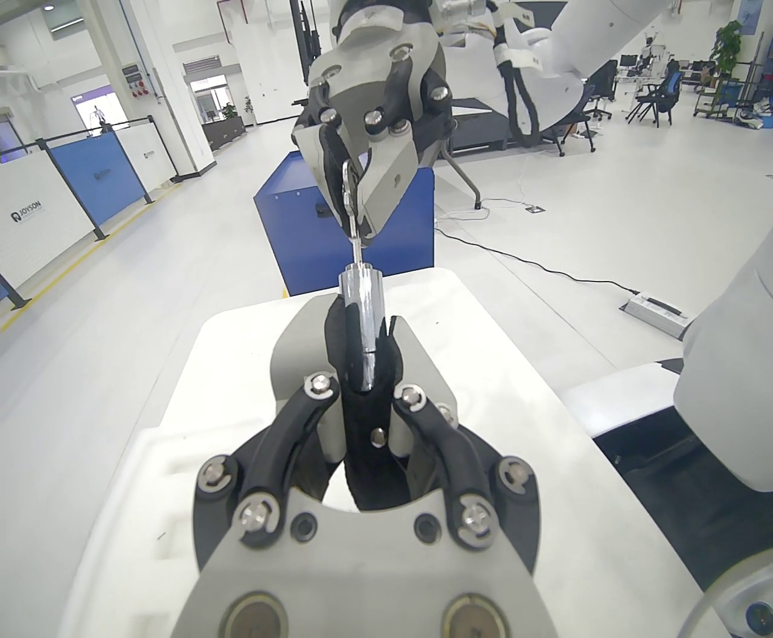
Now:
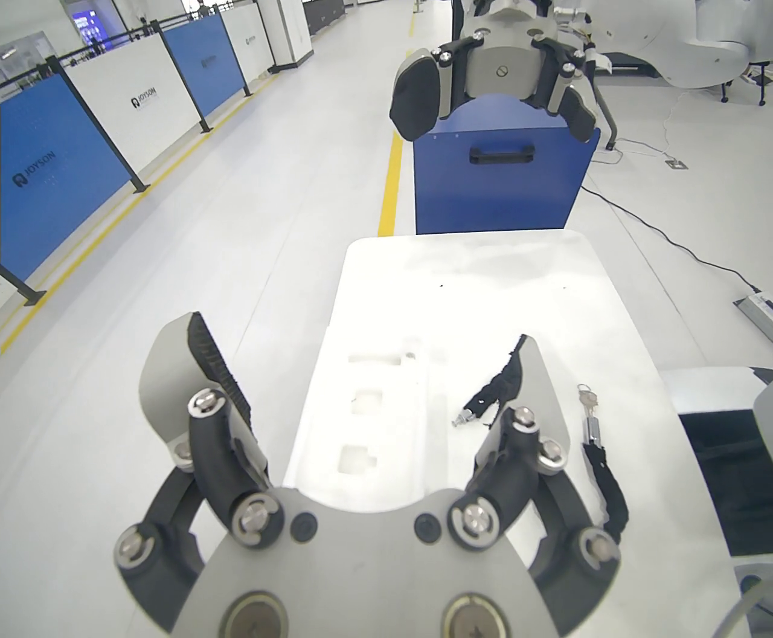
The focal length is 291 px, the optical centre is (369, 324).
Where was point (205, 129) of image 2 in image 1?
[100, 237]
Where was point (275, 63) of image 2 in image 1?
[178, 173]
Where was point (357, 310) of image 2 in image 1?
[201, 398]
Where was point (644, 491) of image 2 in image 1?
[581, 565]
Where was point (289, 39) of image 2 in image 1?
[190, 153]
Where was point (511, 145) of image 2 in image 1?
hidden
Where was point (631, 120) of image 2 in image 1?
[491, 184]
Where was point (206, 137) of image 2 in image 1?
[101, 244]
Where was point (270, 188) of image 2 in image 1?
[166, 284]
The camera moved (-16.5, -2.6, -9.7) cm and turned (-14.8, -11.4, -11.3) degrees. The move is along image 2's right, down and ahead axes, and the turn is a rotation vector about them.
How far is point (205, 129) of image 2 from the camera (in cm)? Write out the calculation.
Match in image 1: (100, 237)
Lens distortion: too large to triangulate
Depth: about 349.4 cm
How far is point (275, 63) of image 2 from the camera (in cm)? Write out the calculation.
Match in image 1: (178, 173)
Lens distortion: too large to triangulate
Depth: about 473.4 cm
